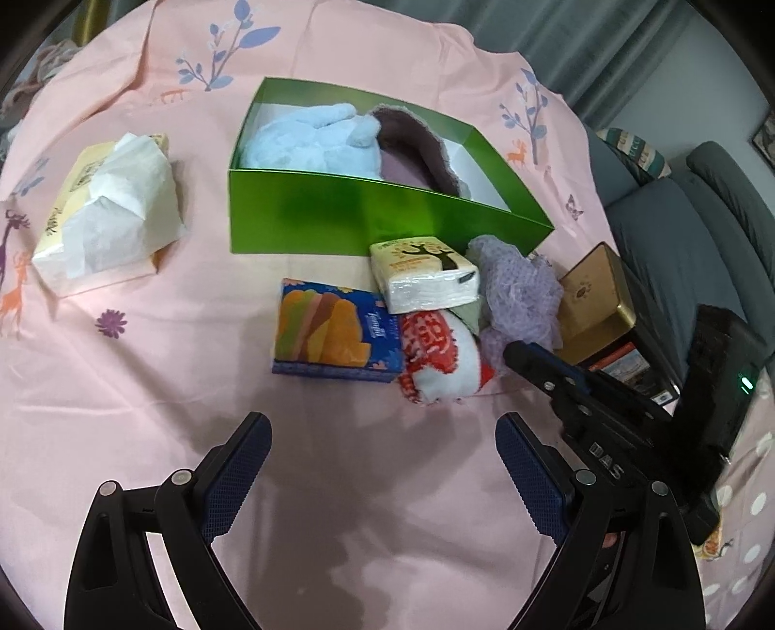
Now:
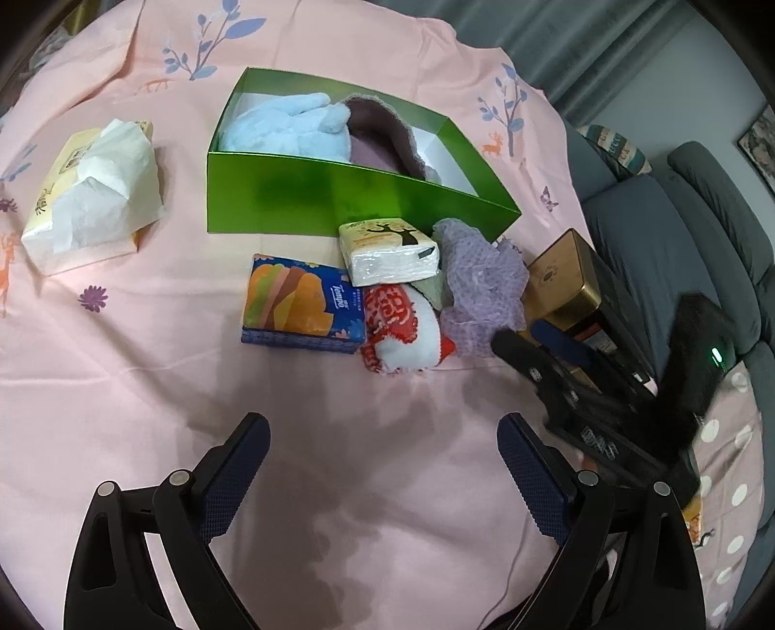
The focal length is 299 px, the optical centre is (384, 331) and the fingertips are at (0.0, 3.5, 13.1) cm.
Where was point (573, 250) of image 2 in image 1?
[606, 265]
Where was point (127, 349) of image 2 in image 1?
[151, 379]
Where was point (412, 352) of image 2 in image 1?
[452, 382]
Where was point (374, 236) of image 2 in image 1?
[411, 260]
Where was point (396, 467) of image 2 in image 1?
[423, 492]
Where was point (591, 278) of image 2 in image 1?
[625, 295]
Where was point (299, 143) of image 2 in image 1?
[326, 158]
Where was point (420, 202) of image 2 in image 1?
[454, 219]
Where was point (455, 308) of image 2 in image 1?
[493, 328]
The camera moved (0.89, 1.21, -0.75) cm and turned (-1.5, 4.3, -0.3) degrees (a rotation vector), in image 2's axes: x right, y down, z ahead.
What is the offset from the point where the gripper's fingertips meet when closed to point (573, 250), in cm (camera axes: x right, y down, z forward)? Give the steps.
Same point in image 1: (606, 265)
Lens distortion: too large to triangulate
Depth by eye ~ 24.1 cm
Right of the camera ~ 18.4 cm
Down from the camera ~ -7.9 cm
From the fingertips = (right, down, depth) - fingertips = (18.4, -7.9, 24.1) - (0.0, 3.5, 13.1) = (18.4, -11.4, 11.0) cm
Would closing now pinch that exact spot? no
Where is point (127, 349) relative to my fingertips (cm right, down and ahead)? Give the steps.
Same point in image 1: (151, 379)
Lens distortion: too large to triangulate
Depth by eye ~ 12.5 cm
Right of the camera ~ -14.9 cm
Down from the camera ~ 1.0 cm
From the fingertips = (right, down, depth) - fingertips = (-14.9, 1.0, 12.5) - (0.0, 3.5, 13.1) = (-14.9, -2.5, -0.6) cm
Would closing now pinch that exact spot? no
